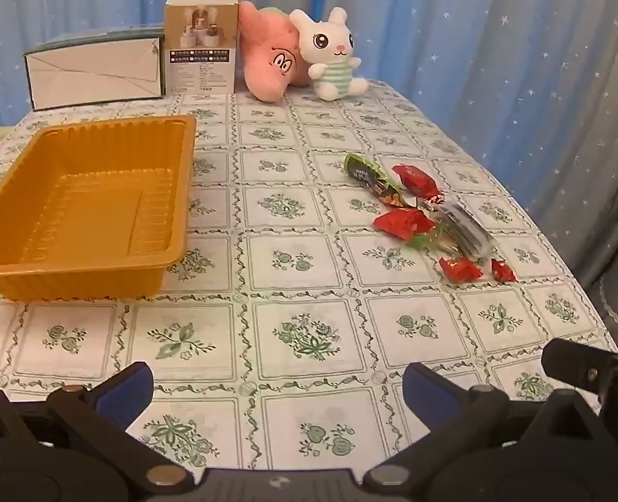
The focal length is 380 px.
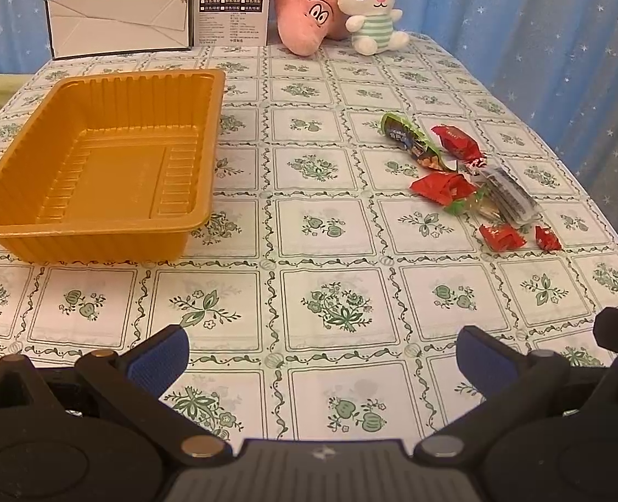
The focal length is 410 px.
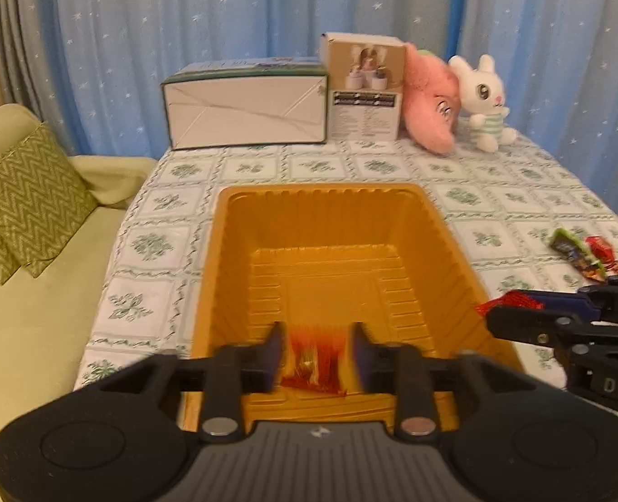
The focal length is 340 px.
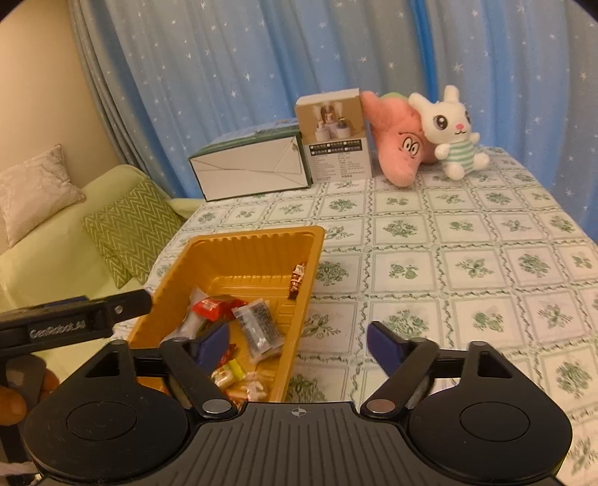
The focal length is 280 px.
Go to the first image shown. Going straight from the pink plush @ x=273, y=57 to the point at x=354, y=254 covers 46.4 cm.
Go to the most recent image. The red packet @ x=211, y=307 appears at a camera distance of 32.9 cm.
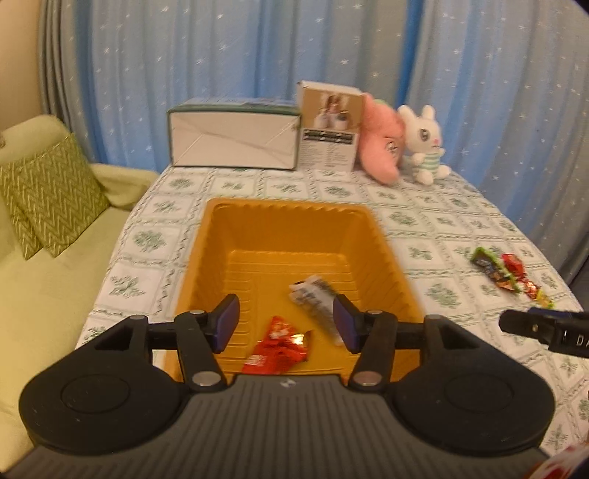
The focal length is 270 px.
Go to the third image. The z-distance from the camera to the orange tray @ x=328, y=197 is 34.1 cm.
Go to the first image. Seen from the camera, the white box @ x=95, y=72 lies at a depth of 56.1 cm.
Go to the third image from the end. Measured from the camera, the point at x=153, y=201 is 42.4 cm away.
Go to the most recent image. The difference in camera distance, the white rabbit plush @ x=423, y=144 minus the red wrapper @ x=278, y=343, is 30.8 cm.
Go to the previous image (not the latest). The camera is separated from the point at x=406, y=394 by 6.1 cm.
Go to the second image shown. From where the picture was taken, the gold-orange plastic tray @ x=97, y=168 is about 39.6 cm away.
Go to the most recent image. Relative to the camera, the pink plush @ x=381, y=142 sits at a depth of 57.4 cm.
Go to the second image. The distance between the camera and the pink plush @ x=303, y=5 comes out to 62.0 cm.
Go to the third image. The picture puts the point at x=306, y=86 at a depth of 49.4 cm.
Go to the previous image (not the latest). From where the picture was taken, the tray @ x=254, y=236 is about 38.3 cm away.
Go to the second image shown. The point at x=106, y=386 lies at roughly 7.7 cm from the camera.
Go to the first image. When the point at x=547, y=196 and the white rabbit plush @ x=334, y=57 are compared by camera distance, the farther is the point at x=547, y=196.
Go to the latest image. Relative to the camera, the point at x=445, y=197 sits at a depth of 56.0 cm.
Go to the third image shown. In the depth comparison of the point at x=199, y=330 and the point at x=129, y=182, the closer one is the point at x=199, y=330.
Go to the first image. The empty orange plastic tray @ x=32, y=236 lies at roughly 33.4 cm from the camera.
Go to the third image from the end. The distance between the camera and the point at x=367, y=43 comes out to 46.9 cm.
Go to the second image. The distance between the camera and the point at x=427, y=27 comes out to 85.7 cm.
